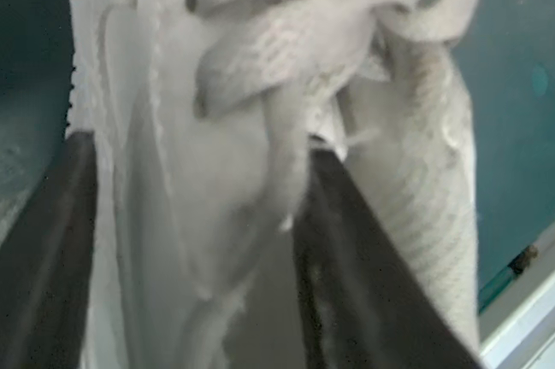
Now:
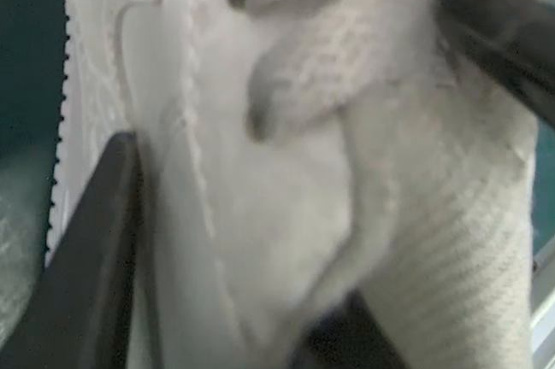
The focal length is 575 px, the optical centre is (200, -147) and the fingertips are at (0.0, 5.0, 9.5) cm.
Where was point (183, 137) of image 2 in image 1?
[149, 118]
